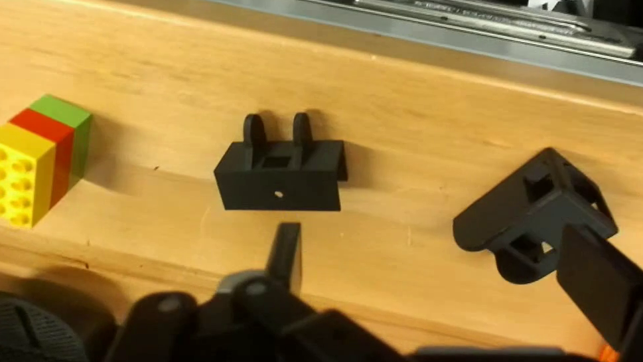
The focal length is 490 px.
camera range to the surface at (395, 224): 344 millimeters
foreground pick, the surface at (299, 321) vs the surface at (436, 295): the surface at (299, 321)
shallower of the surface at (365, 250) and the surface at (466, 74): the surface at (466, 74)
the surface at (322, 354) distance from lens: 87 millimeters
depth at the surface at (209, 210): 369 millimeters
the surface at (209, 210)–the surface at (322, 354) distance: 295 millimeters
